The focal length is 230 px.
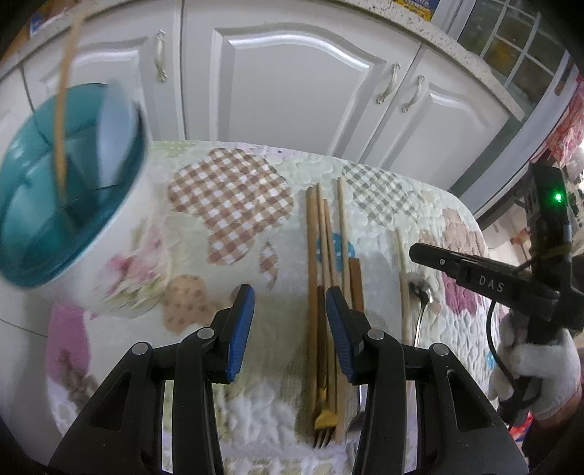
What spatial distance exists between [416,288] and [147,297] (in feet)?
0.821

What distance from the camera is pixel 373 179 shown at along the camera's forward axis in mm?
278

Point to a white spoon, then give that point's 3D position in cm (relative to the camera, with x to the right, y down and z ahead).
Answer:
(115, 139), at (-9.8, -5.6, 8.9)

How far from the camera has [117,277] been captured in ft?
0.282

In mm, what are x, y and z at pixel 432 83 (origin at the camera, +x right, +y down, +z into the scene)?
(321, -348, 335)

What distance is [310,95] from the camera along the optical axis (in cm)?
38.5

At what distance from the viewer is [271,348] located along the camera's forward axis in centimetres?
15.7

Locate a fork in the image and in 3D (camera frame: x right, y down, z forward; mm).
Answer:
(325, 428), at (28, 145, 126)

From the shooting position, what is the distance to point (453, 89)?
1.100ft

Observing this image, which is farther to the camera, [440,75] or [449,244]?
[440,75]

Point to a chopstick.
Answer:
(60, 120)

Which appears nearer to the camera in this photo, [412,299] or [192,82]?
[412,299]

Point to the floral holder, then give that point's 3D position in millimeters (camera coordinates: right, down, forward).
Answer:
(120, 278), at (-85, 20, 89)

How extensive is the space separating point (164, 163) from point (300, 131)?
13.16 inches

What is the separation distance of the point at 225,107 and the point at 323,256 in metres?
0.375

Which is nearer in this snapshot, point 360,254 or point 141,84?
point 360,254

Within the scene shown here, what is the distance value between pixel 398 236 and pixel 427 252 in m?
0.068

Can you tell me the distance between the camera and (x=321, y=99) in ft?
1.296

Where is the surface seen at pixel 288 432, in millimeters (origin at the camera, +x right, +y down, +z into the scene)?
(-1, 147, 123)

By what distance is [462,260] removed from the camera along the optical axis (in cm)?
12.8

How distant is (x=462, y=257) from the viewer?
0.439 feet
